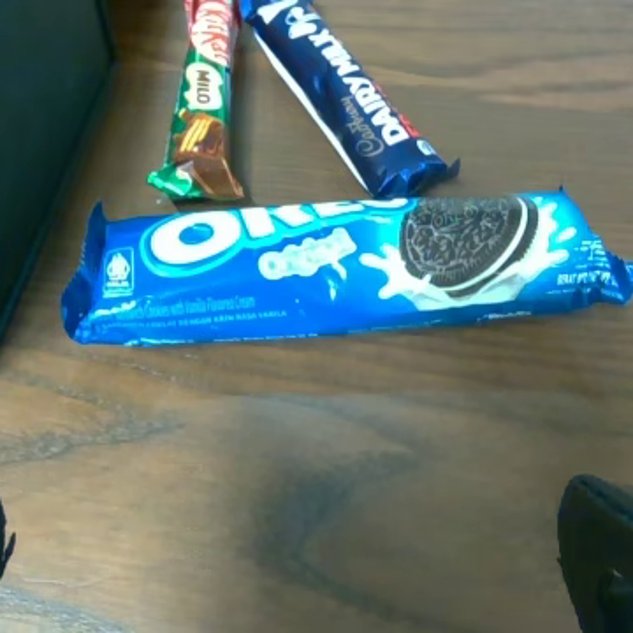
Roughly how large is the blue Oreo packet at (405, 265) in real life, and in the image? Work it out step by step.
True size ≈ 18.0 cm
Opposite edges: (73, 276), (627, 259)
Apparent size = √((627 − 73)² + (276 − 259)²) = 554 px
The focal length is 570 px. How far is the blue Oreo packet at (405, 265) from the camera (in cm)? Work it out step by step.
Distance from the camera = focal length × true size / apparent size = 570 × 18.0 / 554 = 18.5 cm
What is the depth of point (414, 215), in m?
0.187
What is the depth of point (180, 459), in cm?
18.8
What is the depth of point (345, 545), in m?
0.175
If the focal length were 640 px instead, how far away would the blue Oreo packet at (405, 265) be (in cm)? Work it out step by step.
Distance from the camera = focal length × true size / apparent size = 640 × 18.0 / 554 = 20.8 cm
